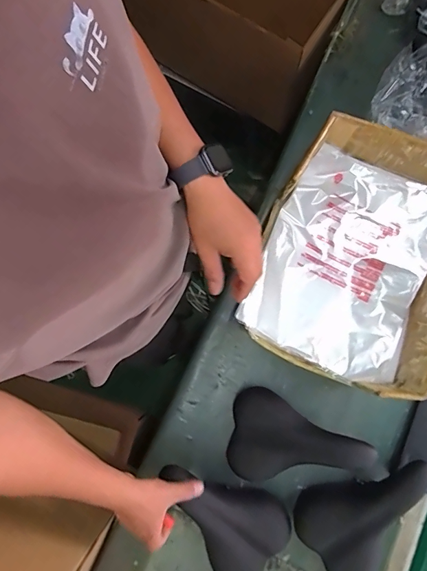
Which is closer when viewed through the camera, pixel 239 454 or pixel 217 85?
pixel 239 454

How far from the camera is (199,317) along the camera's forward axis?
58.34 inches

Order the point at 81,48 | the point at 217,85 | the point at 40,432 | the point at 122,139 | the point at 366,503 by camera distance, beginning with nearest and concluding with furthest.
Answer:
the point at 81,48 → the point at 122,139 → the point at 40,432 → the point at 366,503 → the point at 217,85

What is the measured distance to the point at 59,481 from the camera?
50.5cm

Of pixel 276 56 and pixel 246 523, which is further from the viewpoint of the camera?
pixel 276 56

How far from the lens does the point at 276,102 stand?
1.038 meters

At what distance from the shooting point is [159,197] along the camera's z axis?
0.397m

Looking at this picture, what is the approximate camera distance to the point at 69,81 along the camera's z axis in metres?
0.236

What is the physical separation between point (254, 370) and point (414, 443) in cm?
33.5

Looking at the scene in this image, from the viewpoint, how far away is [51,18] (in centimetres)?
21.8

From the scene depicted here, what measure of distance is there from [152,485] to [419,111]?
2.767 feet

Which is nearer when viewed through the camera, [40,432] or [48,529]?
[40,432]

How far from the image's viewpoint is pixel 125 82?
0.288 meters

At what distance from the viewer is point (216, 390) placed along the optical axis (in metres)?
0.803

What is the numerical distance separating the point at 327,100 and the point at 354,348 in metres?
0.537

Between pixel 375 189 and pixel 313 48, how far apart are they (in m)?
0.434

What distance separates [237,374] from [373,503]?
33.0cm

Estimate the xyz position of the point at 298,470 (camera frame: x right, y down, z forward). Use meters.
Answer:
(0.168, 0.359, 0.776)

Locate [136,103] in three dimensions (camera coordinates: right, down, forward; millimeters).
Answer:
(-62, -148, 309)

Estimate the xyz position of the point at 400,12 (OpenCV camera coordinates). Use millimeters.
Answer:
(441, -644, 860)

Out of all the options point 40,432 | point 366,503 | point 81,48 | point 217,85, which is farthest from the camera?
point 217,85

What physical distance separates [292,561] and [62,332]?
672mm

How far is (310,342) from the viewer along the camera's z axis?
73.1 centimetres
